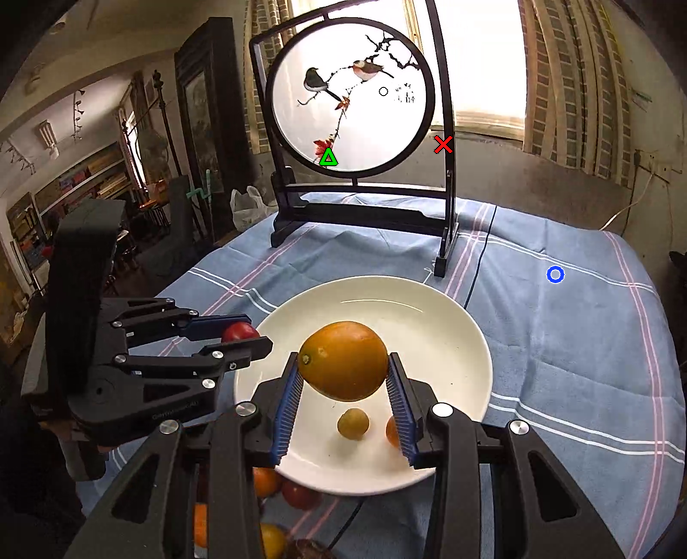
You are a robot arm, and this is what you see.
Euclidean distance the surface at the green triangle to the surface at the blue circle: 442 millimeters.
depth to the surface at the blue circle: 333 millimeters.
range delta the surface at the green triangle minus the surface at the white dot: 111 millimeters.
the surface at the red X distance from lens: 893 millimeters.
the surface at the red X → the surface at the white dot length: 728 millimeters.
